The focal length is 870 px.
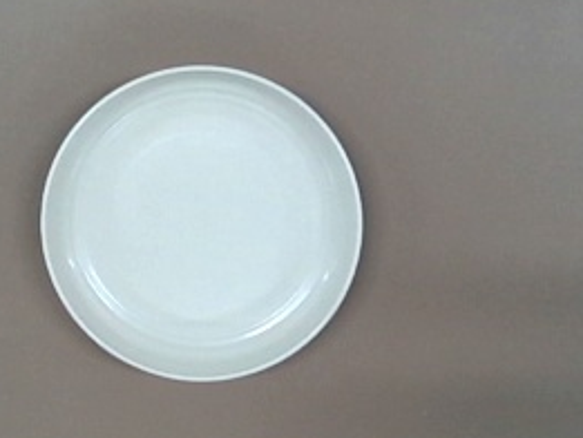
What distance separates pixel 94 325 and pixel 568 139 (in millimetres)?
324

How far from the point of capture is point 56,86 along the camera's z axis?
0.535 metres

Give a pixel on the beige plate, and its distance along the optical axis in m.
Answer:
(204, 222), 0.553 m

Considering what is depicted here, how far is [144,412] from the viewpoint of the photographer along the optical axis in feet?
1.891

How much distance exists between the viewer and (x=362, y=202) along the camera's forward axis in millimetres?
561

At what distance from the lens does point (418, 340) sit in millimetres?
580

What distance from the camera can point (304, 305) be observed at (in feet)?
1.836

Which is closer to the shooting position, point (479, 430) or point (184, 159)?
point (184, 159)

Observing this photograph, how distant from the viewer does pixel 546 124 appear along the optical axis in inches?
22.09

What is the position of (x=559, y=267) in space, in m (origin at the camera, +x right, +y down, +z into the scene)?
(0.175, 0.032, 0.577)

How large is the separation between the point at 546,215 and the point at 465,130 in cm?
7.8

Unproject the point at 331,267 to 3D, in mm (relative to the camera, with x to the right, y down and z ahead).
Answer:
(25, 31, 553)

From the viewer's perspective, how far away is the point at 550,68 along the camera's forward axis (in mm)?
555

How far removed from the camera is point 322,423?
1.921 feet

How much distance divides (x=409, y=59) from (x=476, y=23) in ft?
0.151

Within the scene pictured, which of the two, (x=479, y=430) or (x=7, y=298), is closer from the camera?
(x=7, y=298)

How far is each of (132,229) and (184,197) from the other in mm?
39
